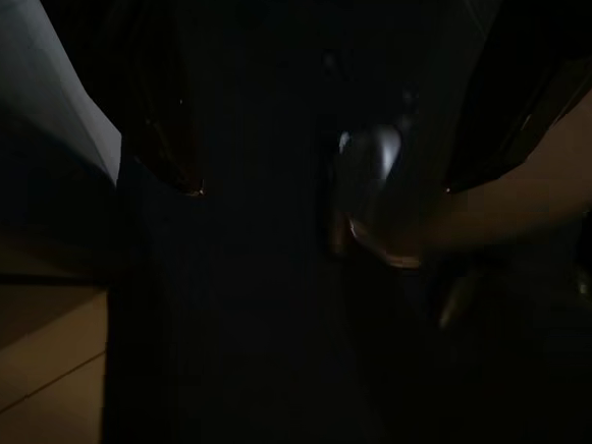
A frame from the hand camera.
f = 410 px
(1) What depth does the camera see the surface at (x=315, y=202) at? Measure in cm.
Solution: 64.6 cm
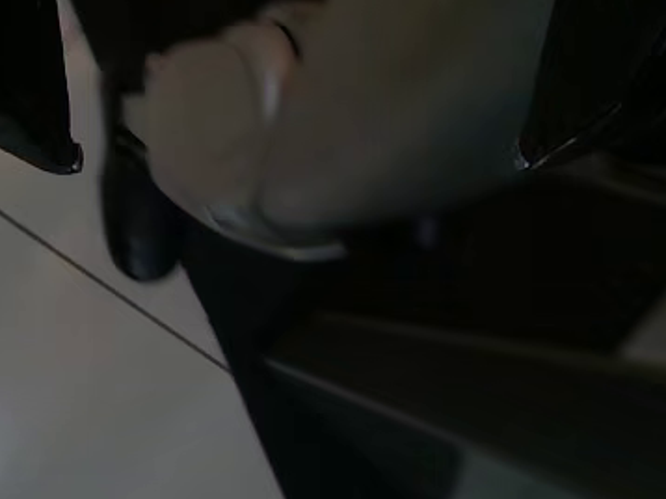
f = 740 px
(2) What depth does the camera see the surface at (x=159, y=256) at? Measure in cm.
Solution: 63.5 cm
